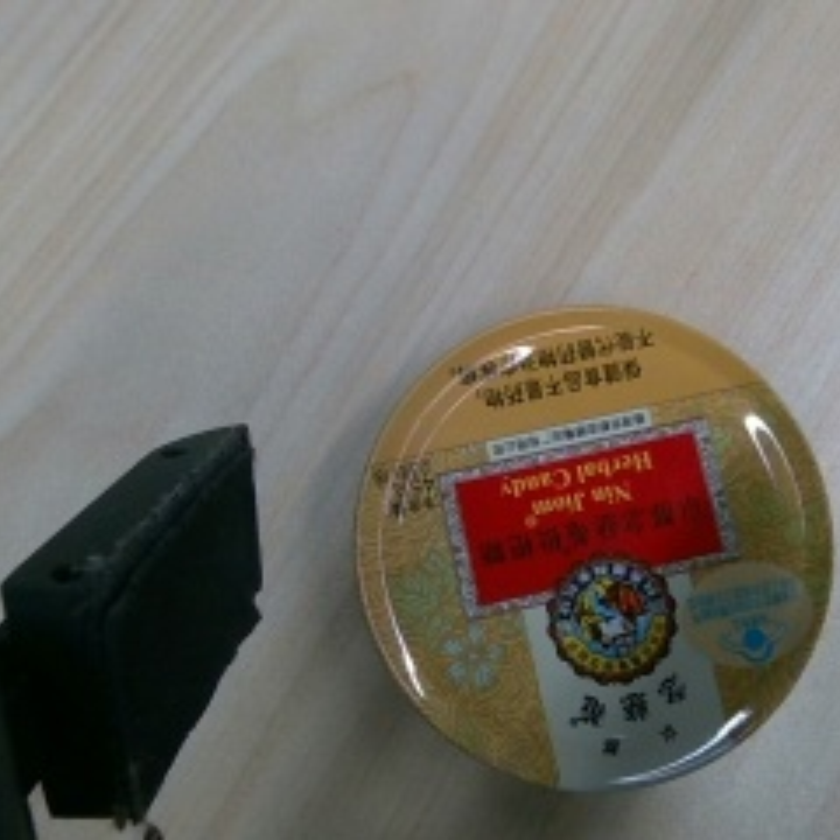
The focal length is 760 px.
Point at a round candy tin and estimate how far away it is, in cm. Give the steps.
Pixel: (596, 516)
Edge pixels: (486, 333), (701, 762)
Size in the image = √((701 − 486)² + (762 − 333)²) = 480 px
True size ≈ 6.9 cm
Distance from the camera = focal length × true size ÷ size in the image = 760 × 6.9 ÷ 480 = 10.9 cm
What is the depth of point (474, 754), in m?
0.11
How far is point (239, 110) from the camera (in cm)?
14.4
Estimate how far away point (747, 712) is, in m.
0.11
